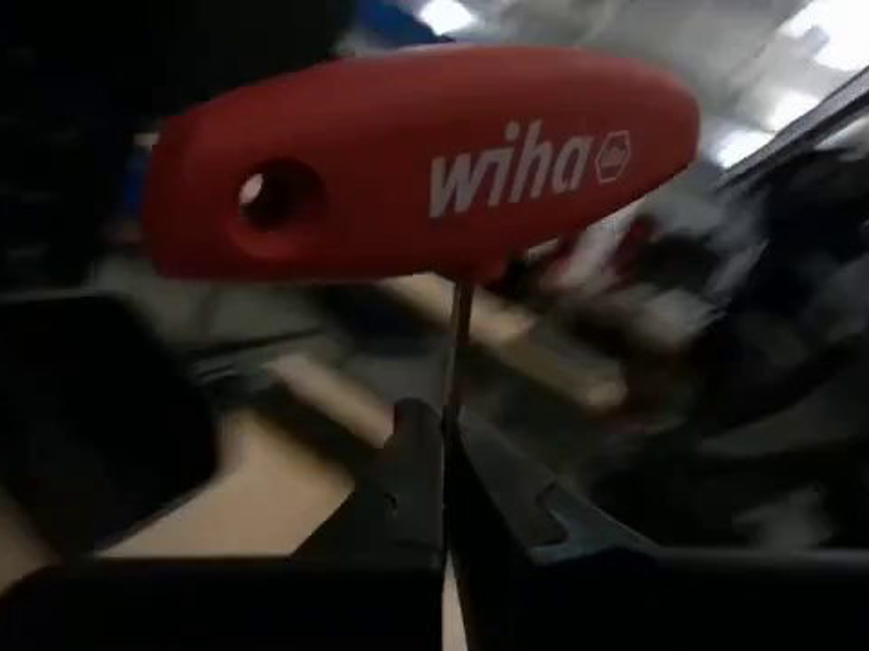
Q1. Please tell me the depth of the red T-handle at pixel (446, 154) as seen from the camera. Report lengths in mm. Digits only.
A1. 75

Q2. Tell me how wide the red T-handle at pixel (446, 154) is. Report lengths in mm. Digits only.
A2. 28

